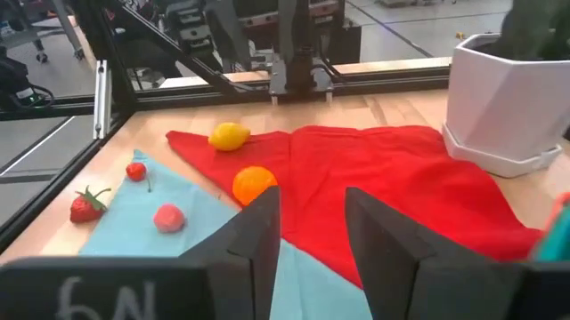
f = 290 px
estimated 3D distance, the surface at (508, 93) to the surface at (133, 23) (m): 0.573
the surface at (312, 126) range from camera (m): 0.462
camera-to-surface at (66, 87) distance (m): 3.166
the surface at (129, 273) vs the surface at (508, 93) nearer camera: surface at (129, 273)
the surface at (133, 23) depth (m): 0.511
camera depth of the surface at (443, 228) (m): 0.288
